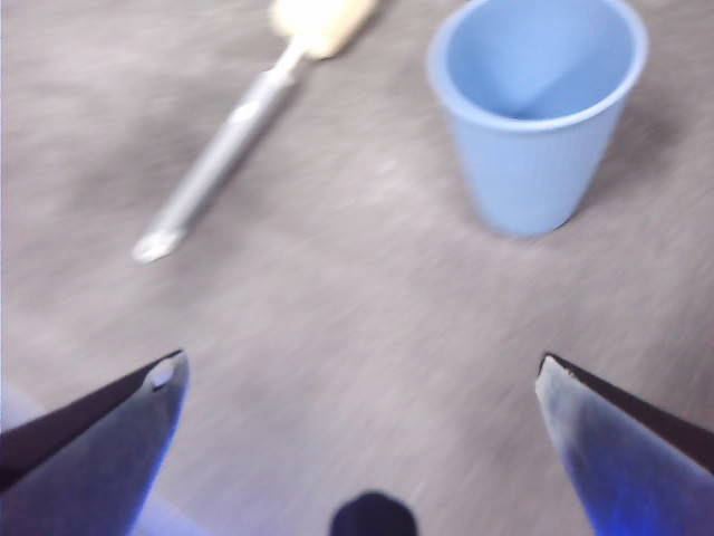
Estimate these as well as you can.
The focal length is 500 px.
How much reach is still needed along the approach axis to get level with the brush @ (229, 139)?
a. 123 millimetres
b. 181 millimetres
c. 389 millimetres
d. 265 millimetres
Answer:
d
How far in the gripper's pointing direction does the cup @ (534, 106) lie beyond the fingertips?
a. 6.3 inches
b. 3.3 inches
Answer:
a
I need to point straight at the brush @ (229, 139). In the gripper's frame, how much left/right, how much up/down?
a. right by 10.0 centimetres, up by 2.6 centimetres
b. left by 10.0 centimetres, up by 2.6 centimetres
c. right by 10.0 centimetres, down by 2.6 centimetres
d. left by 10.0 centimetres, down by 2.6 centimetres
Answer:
b
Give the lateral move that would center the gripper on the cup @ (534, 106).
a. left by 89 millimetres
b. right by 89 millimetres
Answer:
b
